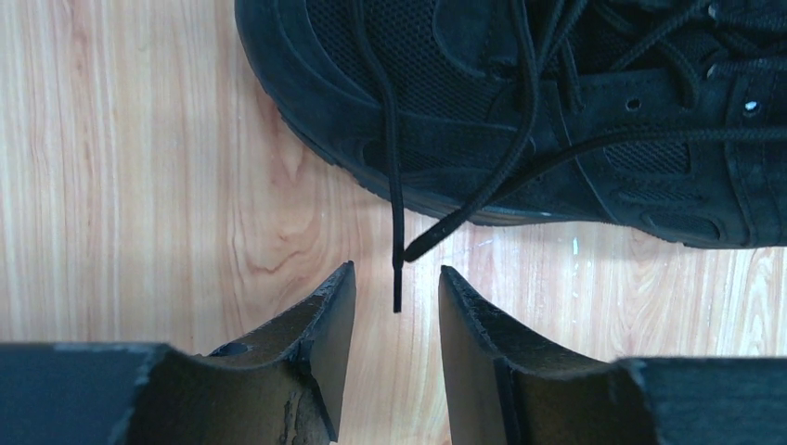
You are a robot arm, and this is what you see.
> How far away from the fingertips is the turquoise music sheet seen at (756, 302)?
turquoise music sheet not visible
